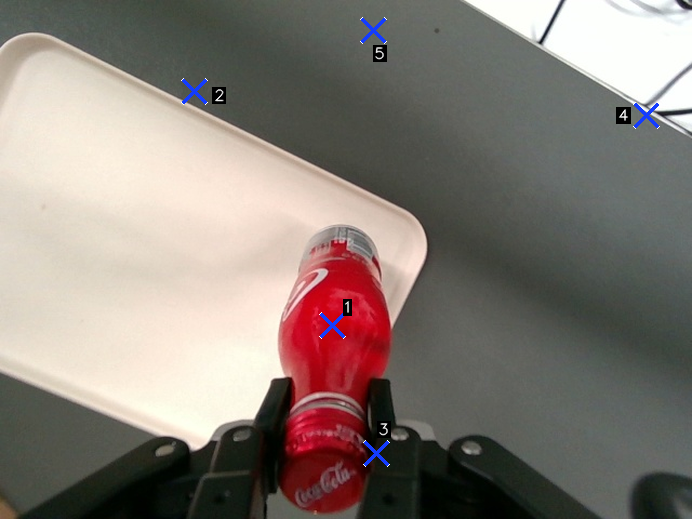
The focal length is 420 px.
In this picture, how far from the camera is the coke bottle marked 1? 0.152 m
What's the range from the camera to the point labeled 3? 0.101 m
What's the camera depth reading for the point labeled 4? 0.391 m
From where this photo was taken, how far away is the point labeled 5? 0.359 m
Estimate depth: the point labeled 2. 0.349 m
